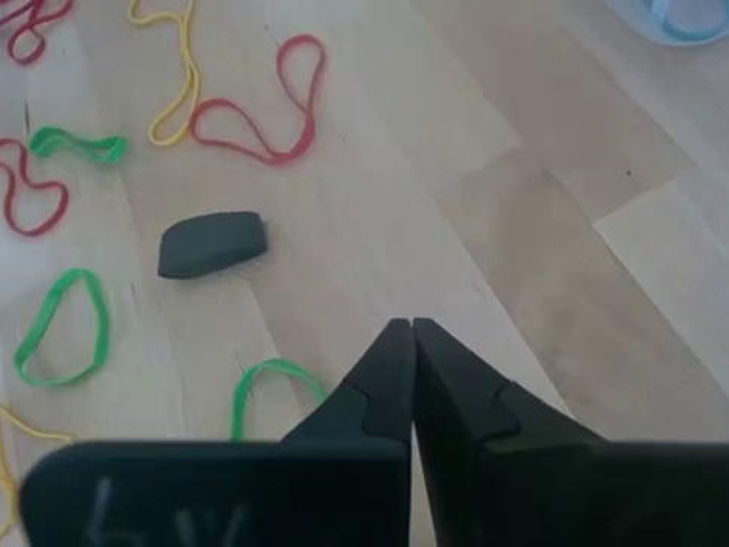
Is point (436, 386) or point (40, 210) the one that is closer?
point (436, 386)

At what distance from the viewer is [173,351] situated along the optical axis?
0.756 feet

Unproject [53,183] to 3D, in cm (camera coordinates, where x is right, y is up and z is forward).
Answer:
(-18.5, 5.4, 28.9)

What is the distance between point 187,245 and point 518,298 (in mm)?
148

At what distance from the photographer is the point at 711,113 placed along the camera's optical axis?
0.20 meters

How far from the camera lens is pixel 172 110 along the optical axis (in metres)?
0.28

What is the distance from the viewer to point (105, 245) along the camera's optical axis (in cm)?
26.3

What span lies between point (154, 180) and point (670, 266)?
0.25 meters

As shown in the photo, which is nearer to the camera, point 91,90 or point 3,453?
point 3,453

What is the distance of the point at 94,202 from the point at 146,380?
0.370 ft

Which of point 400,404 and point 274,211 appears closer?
point 400,404

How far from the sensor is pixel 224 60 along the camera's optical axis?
28.7cm

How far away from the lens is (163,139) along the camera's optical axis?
279mm

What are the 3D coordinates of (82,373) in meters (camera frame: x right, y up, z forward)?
(-0.138, -0.049, 0.238)

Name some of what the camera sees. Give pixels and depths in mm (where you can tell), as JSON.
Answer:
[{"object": "green band", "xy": [274, 385]}, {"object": "black block", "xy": [211, 242], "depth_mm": 225}]

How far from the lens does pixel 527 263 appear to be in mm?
202

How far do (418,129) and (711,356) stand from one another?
151mm

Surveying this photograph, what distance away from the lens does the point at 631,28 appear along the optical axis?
22.5 cm
